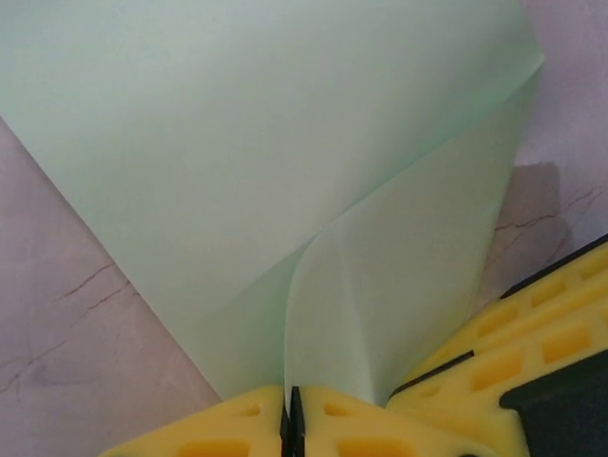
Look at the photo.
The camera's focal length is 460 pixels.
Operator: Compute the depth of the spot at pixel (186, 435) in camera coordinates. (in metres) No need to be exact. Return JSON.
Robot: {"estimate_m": 0.07}
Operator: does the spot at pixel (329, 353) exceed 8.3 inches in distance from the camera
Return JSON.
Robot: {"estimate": false}
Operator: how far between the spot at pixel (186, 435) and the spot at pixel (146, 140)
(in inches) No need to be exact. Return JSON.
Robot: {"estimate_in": 2}
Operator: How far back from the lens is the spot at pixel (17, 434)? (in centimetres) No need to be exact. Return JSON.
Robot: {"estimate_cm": 8}
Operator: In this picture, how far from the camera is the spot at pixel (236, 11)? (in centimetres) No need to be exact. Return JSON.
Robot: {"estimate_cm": 8}
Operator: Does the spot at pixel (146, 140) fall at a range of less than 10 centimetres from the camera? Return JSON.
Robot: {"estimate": true}
